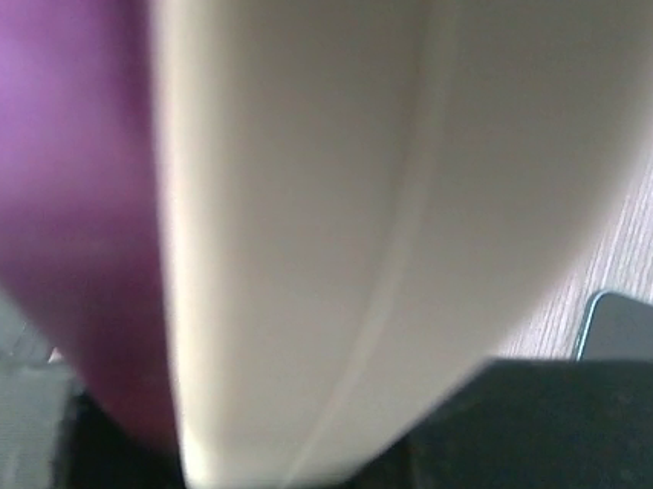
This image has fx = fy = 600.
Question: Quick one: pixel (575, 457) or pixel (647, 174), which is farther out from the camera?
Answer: Pixel (647, 174)

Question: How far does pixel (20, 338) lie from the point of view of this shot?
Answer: Around 33.1cm

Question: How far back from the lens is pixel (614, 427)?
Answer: Around 3.4cm

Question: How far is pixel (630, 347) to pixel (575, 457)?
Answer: Around 37.3cm

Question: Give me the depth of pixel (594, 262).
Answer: Around 37.2cm

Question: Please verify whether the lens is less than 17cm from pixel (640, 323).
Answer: No

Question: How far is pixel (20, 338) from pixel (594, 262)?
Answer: Around 33.8cm

